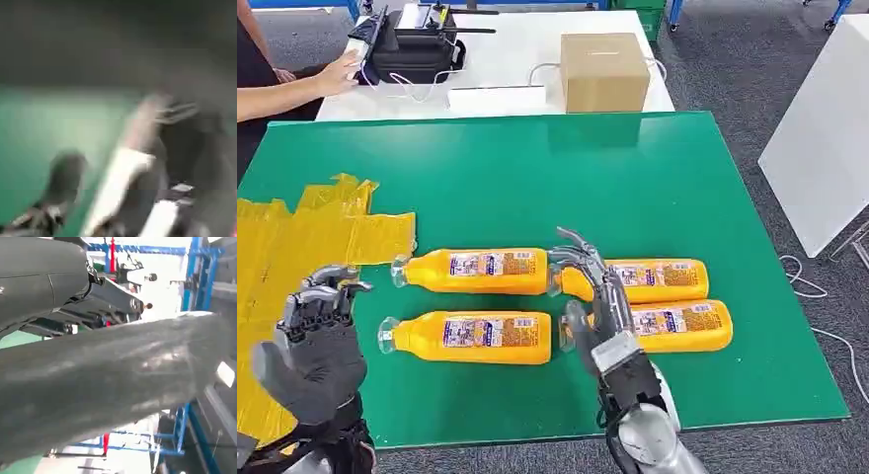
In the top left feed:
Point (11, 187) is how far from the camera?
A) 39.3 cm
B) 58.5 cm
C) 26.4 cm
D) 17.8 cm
B
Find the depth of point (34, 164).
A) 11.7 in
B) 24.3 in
B
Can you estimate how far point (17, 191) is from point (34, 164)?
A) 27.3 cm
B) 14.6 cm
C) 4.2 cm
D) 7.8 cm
C
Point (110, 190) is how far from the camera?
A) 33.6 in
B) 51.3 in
A
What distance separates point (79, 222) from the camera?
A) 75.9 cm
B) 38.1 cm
A
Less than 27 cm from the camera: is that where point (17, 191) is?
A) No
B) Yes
A
